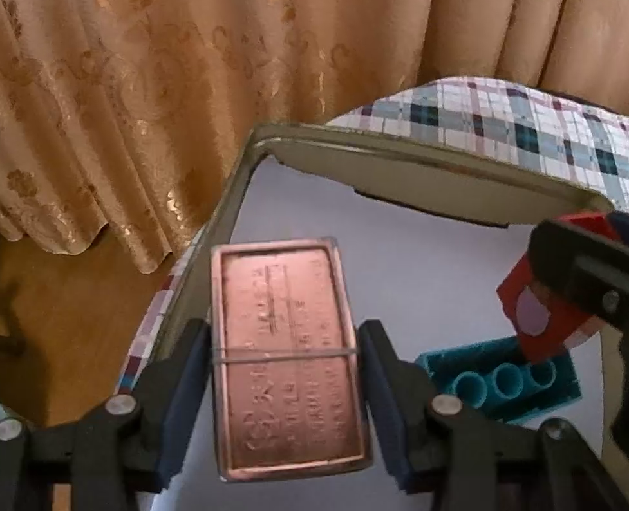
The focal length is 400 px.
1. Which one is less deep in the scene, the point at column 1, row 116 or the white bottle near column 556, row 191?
This photo doesn't show any white bottle.
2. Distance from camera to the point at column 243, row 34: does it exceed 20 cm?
Yep.
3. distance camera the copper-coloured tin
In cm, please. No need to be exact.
That's 11 cm.
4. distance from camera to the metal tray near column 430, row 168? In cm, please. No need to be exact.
Roughly 19 cm from the viewpoint.
